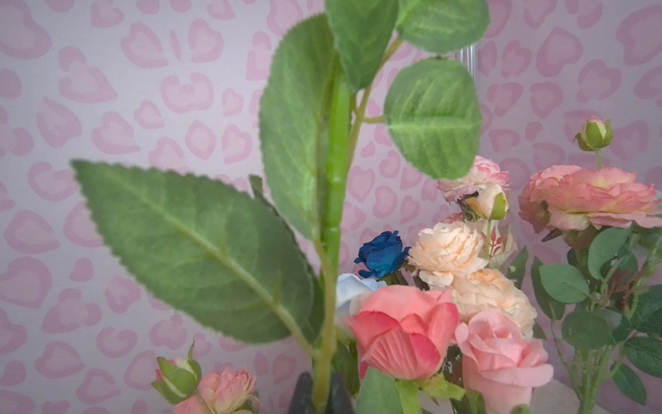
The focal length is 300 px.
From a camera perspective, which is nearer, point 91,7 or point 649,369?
point 649,369

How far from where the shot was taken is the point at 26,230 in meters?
0.423

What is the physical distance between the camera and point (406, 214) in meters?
0.730

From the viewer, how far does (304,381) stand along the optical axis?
0.278 ft

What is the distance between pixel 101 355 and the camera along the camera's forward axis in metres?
0.482

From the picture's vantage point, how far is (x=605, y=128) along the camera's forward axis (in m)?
0.318

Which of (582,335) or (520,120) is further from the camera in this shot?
(520,120)

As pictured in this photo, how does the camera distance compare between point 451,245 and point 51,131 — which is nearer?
point 451,245

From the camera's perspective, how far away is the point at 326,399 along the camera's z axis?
0.077 m

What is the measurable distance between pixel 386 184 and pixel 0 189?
0.664 m

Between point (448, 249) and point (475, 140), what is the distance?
0.199 meters

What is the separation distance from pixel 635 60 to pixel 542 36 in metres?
0.151

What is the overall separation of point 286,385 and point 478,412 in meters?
0.554

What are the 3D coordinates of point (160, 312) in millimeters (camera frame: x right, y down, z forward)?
(-308, 179, 518)

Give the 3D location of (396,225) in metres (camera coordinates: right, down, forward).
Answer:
(0.154, 0.043, 0.721)

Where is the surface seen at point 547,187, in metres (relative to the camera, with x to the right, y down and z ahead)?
(0.237, -0.019, 0.339)

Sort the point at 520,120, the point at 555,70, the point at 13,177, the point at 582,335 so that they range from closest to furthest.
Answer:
the point at 582,335, the point at 13,177, the point at 555,70, the point at 520,120

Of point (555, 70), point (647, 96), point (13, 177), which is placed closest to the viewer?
point (13, 177)

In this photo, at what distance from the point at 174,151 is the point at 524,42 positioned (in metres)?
0.693

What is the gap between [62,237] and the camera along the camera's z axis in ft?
1.456

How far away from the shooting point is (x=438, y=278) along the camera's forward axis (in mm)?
269

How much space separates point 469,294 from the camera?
0.796ft

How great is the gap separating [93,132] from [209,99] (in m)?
0.181
